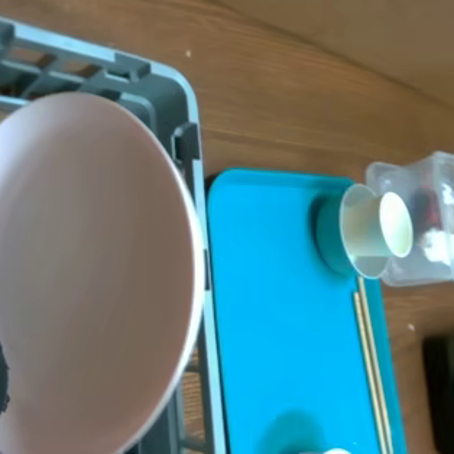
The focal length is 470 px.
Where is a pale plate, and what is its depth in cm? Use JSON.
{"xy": [71, 259], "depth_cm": 24.6}
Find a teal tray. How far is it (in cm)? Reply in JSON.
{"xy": [289, 346], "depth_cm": 52.4}
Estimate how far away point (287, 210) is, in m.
0.568
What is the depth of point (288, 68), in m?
0.635
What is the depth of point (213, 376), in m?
0.321
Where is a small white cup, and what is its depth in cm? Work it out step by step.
Position in the image: (376, 217)
Edges: (377, 197), (377, 256)
Apparent size = 256 − 197 = 59 px
Physical size ≈ 6.9 cm
Distance from the camera = focal length × physical size ÷ apparent size = 470 × 6.9 ÷ 59 = 55.0 cm
